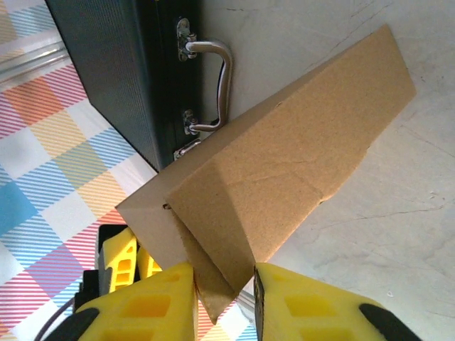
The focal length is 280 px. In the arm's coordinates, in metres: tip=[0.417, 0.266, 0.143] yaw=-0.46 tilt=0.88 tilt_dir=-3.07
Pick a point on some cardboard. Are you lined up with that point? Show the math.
Cardboard: pixel (240, 192)
Going straight down, the gripper lands at: (231, 273)
Gap right in the image ≈ -0.013 m (as if seen from straight overhead; perspective puts the point's pixel right of the landing spot)
Gap up in the image ≈ 0.017 m
Image right, in the arm's axes = (cos(yaw), sin(yaw)) = (cos(-0.46), sin(-0.46)) = (0.896, -0.444)
Image up, in the arm's axes = (-sin(yaw), cos(yaw)) = (0.444, 0.896)
Move = gap right · image right + gap up · image up = -0.013 · (0.896, -0.444) + 0.017 · (0.444, 0.896) = (-0.004, 0.021) m
Target = tip + move = (0.417, 0.266) + (-0.004, 0.021) = (0.413, 0.287) m
Distance to move = √((-0.004)² + 0.021²) = 0.021 m
Lined up (within 0.02 m)? 0.021 ≥ 0.02, so no
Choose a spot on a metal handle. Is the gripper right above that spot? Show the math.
Metal handle: pixel (204, 46)
Going straight down, the gripper lands at: (231, 273)
Gap right in the image ≈ -0.144 m
Gap up in the image ≈ -0.008 m (as if seen from straight overhead; perspective puts the point's pixel above the landing spot)
Image right, in the arm's axes = (cos(yaw), sin(yaw)) = (cos(-0.46), sin(-0.46)) = (0.896, -0.444)
Image up, in the arm's axes = (-sin(yaw), cos(yaw)) = (0.444, 0.896)
Move = gap right · image right + gap up · image up = -0.144 · (0.896, -0.444) + (-0.008) · (0.444, 0.896) = (-0.133, 0.057) m
Target = tip + move = (0.417, 0.266) + (-0.133, 0.057) = (0.284, 0.323) m
Distance to move = √((-0.133)² + 0.057²) = 0.145 m
Lined up (within 0.02 m)? 0.145 ≥ 0.02, so no
